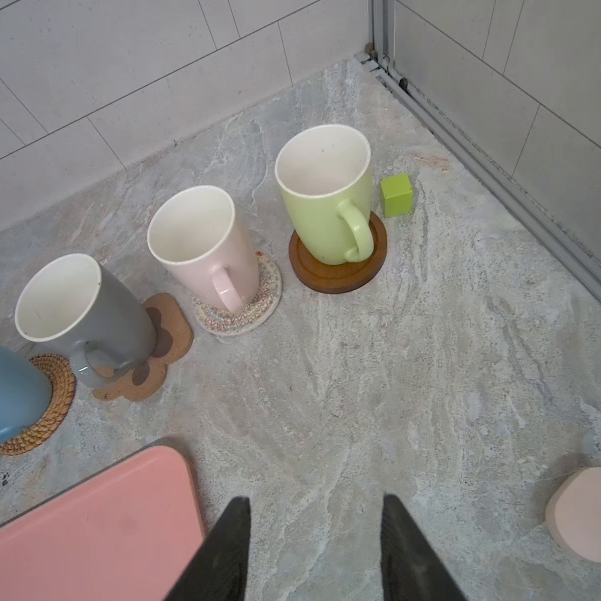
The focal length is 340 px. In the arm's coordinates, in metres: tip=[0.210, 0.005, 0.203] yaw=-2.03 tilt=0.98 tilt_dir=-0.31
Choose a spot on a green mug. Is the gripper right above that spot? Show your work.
Green mug: at (322, 166)
Spot straight below the gripper: (366, 515)
Gap right in the picture ≈ -0.016 m
Gap up in the picture ≈ 0.274 m
Picture right, in the arm's axes = (cos(yaw), sin(yaw)) = (cos(-2.03), sin(-2.03)) = (-0.443, -0.896)
Picture up, in the arm's axes = (-sin(yaw), cos(yaw)) = (0.896, -0.443)
Move = gap right × picture right + gap up × picture up = -0.016 × (-0.443, -0.896) + 0.274 × (0.896, -0.443) = (0.253, -0.107) m
New position = tip + move = (0.210, 0.005) + (0.253, -0.107) = (0.463, -0.102) m
Distance to move = √(0.253² + (-0.107)²) = 0.275 m
Lined up (within 0.02 m)? 0.275 ≥ 0.02, so no
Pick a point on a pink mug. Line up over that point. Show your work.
Pink mug: at (199, 241)
Spot straight below the gripper: (366, 515)
Gap right in the picture ≈ -0.143 m
Gap up in the picture ≈ 0.222 m
Picture right, in the arm's axes = (cos(yaw), sin(yaw)) = (cos(-2.03), sin(-2.03)) = (-0.443, -0.896)
Picture up, in the arm's axes = (-sin(yaw), cos(yaw)) = (0.896, -0.443)
Move = gap right × picture right + gap up × picture up = -0.143 × (-0.443, -0.896) + 0.222 × (0.896, -0.443) = (0.262, 0.030) m
New position = tip + move = (0.210, 0.005) + (0.262, 0.030) = (0.472, 0.035) m
Distance to move = √(0.262² + 0.030²) = 0.264 m
Lined up to begin with (within 0.02 m)? 0.264 ≥ 0.02, so no
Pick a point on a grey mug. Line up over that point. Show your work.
Grey mug: at (59, 301)
Spot straight below the gripper: (366, 515)
Gap right in the picture ≈ -0.269 m
Gap up in the picture ≈ 0.162 m
Picture right, in the arm's axes = (cos(yaw), sin(yaw)) = (cos(-2.03), sin(-2.03)) = (-0.443, -0.896)
Picture up, in the arm's axes = (-sin(yaw), cos(yaw)) = (0.896, -0.443)
Move = gap right × picture right + gap up × picture up = -0.269 × (-0.443, -0.896) + 0.162 × (0.896, -0.443) = (0.264, 0.169) m
New position = tip + move = (0.210, 0.005) + (0.264, 0.169) = (0.474, 0.174) m
Distance to move = √(0.264² + 0.169²) = 0.313 m
Lined up to begin with (within 0.02 m)? 0.313 ≥ 0.02, so no
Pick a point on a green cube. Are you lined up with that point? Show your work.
Green cube: at (396, 186)
Spot straight below the gripper: (366, 515)
Gap right in the picture ≈ 0.055 m
Gap up in the picture ≈ 0.290 m
Picture right, in the arm's axes = (cos(yaw), sin(yaw)) = (cos(-2.03), sin(-2.03)) = (-0.443, -0.896)
Picture up, in the arm's axes = (-sin(yaw), cos(yaw)) = (0.896, -0.443)
Move = gap right × picture right + gap up × picture up = 0.055 × (-0.443, -0.896) + 0.290 × (0.896, -0.443) = (0.235, -0.178) m
New position = tip + move = (0.210, 0.005) + (0.235, -0.178) = (0.445, -0.173) m
Distance to move = √(0.235² + (-0.178)²) = 0.295 m
Lined up (within 0.02 m)? 0.295 ≥ 0.02, so no
